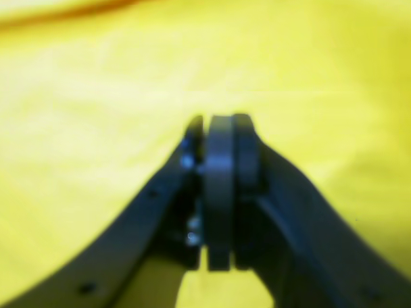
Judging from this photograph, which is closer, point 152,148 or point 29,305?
point 29,305

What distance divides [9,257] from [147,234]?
217 mm

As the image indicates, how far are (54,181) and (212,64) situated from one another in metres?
0.122

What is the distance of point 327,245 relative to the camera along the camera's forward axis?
6.6cm

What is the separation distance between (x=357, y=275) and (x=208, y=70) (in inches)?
5.74

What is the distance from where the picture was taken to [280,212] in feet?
0.254

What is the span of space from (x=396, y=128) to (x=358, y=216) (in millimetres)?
39

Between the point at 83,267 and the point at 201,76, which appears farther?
the point at 201,76

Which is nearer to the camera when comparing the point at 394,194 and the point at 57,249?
the point at 394,194

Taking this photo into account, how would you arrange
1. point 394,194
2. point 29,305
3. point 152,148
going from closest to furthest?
1. point 29,305
2. point 394,194
3. point 152,148

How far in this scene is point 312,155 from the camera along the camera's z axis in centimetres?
16.2

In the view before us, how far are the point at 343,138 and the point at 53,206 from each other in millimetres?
175

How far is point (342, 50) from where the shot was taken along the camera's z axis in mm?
159

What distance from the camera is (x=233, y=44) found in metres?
0.185

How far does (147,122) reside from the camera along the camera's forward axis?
0.204 m

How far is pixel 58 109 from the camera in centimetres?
23.6

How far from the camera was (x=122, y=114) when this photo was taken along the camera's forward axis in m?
0.213

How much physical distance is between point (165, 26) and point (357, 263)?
0.173 m

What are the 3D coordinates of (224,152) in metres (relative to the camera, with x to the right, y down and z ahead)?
(0.005, 0.000, 0.090)

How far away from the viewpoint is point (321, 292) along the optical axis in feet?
0.193

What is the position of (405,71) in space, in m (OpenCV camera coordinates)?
(0.081, -0.034, 0.147)

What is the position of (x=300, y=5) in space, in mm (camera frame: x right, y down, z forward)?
(44, -68, 169)

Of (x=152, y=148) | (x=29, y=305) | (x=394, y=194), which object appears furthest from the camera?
(x=152, y=148)
